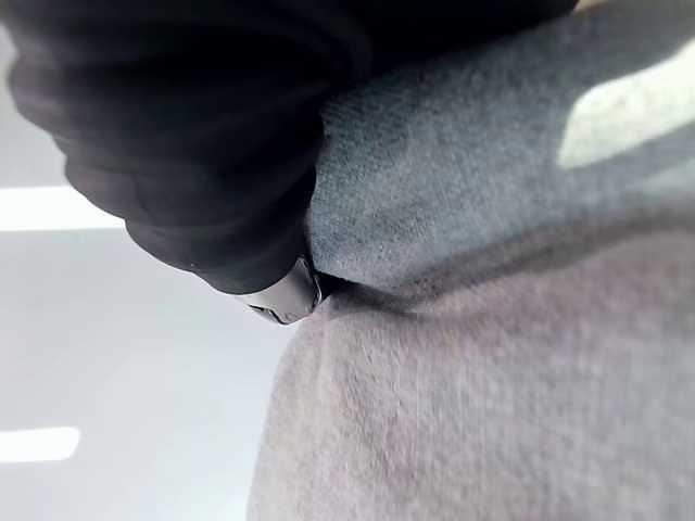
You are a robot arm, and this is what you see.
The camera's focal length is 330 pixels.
Any idea how far pixel (552, 406) is from pixel (331, 185), in m? Digits only.
=> 0.052
the depth at pixel (331, 185), in m? Digits only.
=> 0.063
For pixel (374, 256) and pixel (607, 132), whose distance to the camera is larger?
=> pixel (374, 256)
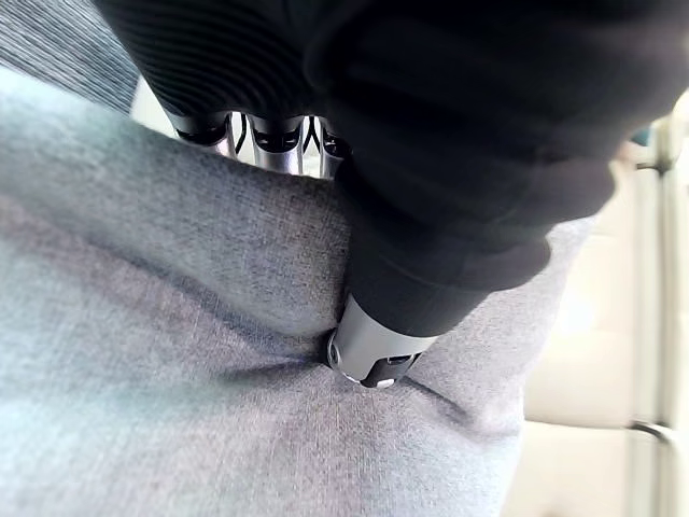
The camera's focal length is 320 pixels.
Any idea how far pixel (124, 125) is from pixel (514, 248), in m? Digits only.
=> 0.108
the depth at pixel (39, 485), in m? Digits only.
=> 0.093
For pixel (514, 248) and pixel (306, 434), whose distance to the camera is larger?
=> pixel (306, 434)
